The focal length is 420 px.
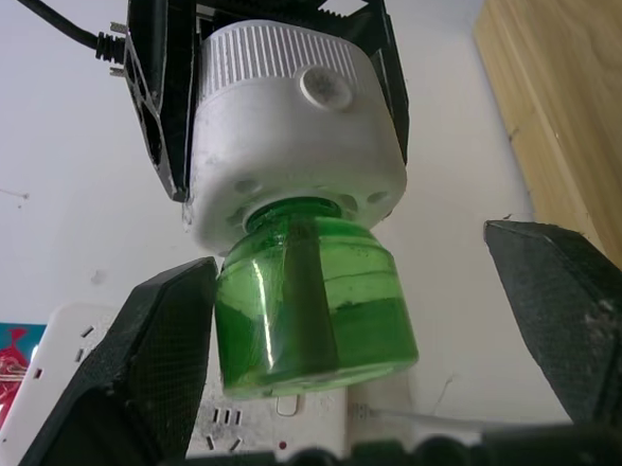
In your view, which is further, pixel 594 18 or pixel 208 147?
pixel 594 18

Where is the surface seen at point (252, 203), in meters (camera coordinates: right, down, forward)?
(-0.012, -0.006, 0.090)

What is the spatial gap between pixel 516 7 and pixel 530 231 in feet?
1.474

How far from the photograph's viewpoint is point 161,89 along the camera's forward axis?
91mm

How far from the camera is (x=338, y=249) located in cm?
8.4

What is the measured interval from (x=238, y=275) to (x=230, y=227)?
0.58 inches

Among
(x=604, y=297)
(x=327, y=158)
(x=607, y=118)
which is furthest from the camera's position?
(x=607, y=118)

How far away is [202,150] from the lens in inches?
3.34

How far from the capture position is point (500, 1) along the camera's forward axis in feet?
1.517

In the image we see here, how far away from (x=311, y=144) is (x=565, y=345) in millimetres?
60

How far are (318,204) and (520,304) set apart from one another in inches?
1.89

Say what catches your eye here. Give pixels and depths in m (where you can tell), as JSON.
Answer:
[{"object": "heater", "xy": [290, 123], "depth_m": 0.084}, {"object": "bottle", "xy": [314, 309]}]

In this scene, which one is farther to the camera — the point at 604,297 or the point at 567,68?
the point at 567,68

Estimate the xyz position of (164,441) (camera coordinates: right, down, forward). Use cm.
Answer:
(-2.4, 3.4, 6.9)

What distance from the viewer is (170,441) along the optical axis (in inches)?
2.76

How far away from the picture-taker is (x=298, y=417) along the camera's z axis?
21.8 cm

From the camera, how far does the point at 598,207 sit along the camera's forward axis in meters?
0.281

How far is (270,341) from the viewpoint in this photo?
0.268 ft
